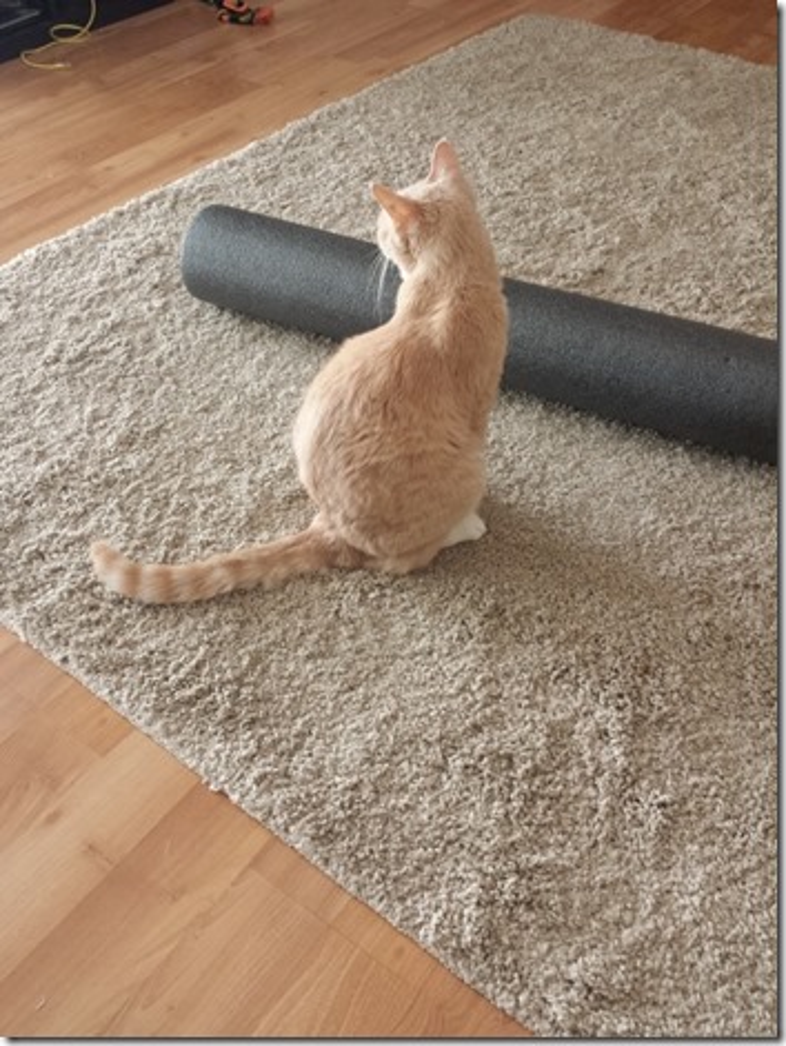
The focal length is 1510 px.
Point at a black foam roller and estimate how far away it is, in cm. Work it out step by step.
Position in the image: (538, 343)
Opposite edges: (187, 245), (773, 405)
Span in the image = sqrt((773 - 187)^2 + (405 - 245)^2) = 607 px
Real span ≈ 72.9 cm
Depth = focal length * real span / span in the image = 1510 * 72.9 / 607 = 181.3 cm
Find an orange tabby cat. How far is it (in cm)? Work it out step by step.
Position in the image: (385, 414)
Opposite edges: (274, 582), (487, 236)
Span in the image = sqrt((487 - 274)^2 + (582 - 236)^2) = 406 px
Real span ≈ 43.3 cm
Depth = focal length * real span / span in the image = 1510 * 43.3 / 406 = 161.0 cm
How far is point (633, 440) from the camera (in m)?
1.847
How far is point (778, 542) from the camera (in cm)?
170.8
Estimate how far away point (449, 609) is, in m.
1.631
